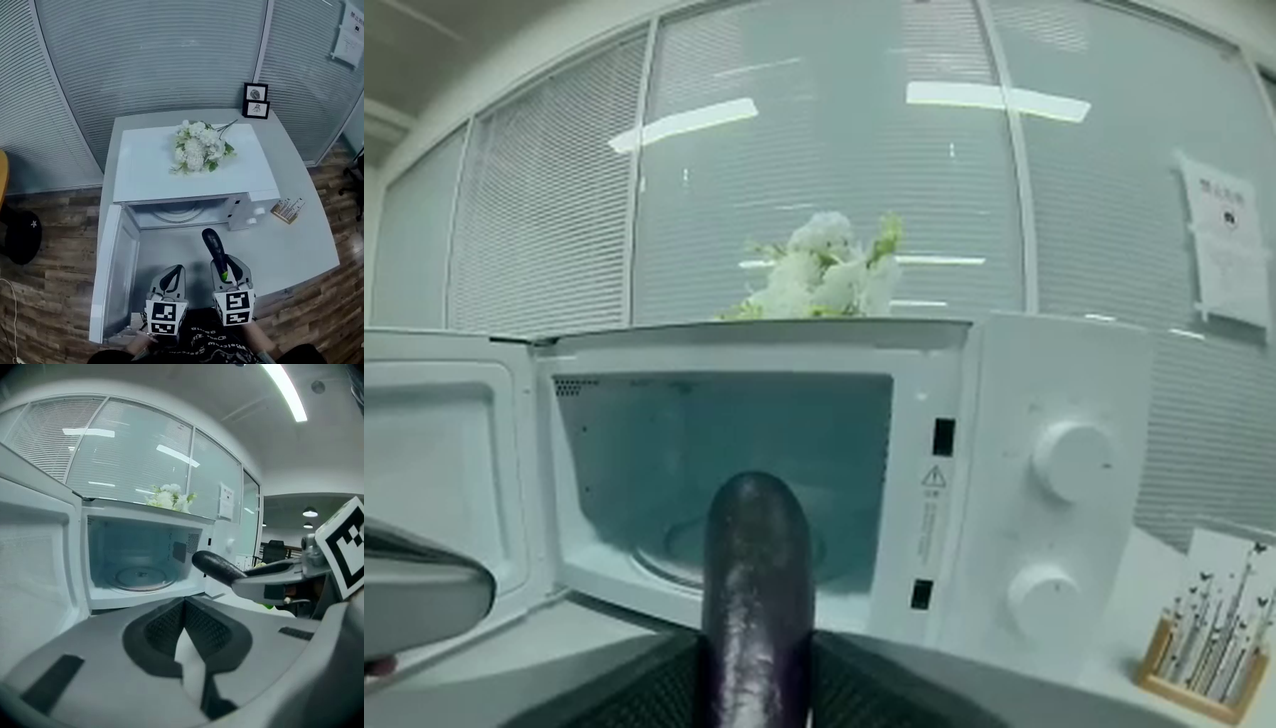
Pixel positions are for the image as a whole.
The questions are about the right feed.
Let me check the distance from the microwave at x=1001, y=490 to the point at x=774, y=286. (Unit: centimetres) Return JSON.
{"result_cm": 24.0}
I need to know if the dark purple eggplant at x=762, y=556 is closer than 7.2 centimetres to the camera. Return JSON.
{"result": false}
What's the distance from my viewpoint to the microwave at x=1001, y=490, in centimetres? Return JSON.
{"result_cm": 18.3}
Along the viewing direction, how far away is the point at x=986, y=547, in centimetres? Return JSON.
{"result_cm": 18.2}
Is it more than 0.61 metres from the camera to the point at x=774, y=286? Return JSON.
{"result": false}
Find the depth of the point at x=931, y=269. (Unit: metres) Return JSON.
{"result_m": 0.923}
